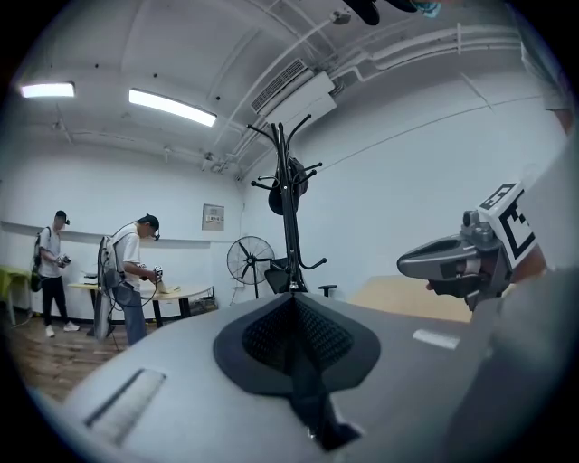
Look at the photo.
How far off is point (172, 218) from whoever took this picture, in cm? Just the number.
192.2
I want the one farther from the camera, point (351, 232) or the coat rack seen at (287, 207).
point (351, 232)
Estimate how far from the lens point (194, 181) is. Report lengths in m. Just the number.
2.291
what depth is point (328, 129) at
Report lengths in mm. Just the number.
1622
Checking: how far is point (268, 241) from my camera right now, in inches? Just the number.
90.4
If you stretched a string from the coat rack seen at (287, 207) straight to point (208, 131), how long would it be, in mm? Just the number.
2454
